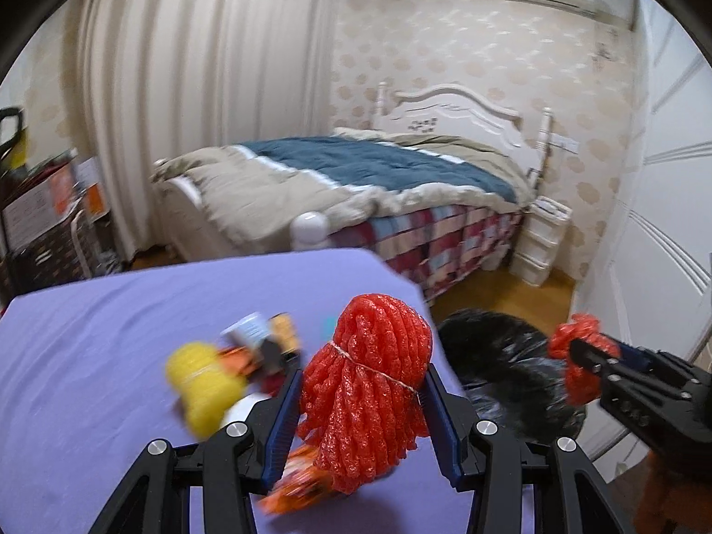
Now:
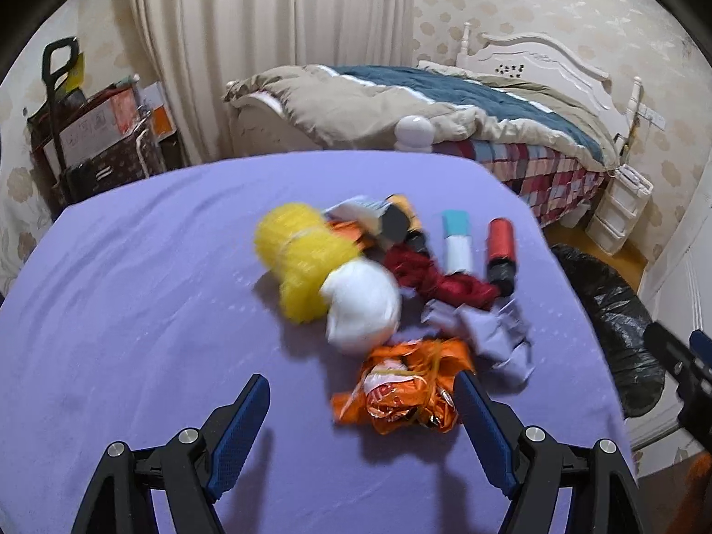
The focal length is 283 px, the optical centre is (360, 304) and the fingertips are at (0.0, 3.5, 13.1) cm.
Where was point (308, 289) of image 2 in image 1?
[207, 419]
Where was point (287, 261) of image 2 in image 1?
[190, 396]
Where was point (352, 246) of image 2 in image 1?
[237, 379]
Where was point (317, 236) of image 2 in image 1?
[208, 377]
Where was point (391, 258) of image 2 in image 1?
[270, 384]
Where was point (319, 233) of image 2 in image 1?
[209, 374]
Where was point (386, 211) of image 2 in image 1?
[264, 342]
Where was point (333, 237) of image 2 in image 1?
[220, 376]
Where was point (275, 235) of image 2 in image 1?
[180, 371]
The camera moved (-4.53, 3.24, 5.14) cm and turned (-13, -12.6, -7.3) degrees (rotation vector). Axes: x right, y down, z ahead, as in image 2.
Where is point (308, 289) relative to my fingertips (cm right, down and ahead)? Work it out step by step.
Same point in image 1: (207, 419)
Lens distortion: too large to triangulate
Estimated depth ~ 14.1 cm
Right of the camera = (x - centre x) * depth / focal length = (308 - 360) * 14.1 / 283 = -2.6 cm
Down from the camera = (y - centre y) * depth / focal length = (289 - 304) * 14.1 / 283 = -0.7 cm
From the fingertips = (right, down, depth) - fingertips = (-2.6, -0.7, 14.1) - (0.0, 3.5, 13.1) = (-2.6, -4.2, 1.0) cm
Between the fingers? no
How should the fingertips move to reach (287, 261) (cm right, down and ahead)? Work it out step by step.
Same point in image 1: (190, 396)
Lens distortion: too large to triangulate
Estimated depth ~ 14.5 cm
Right of the camera = (x - centre x) * depth / focal length = (287 - 360) * 14.5 / 283 = -3.7 cm
Down from the camera = (y - centre y) * depth / focal length = (261 - 304) * 14.5 / 283 = -2.2 cm
From the fingertips = (right, down, depth) - fingertips = (-3.7, -2.2, 14.5) - (0.0, 3.5, 13.1) = (-3.7, -5.7, 1.4) cm
Between the fingers? no
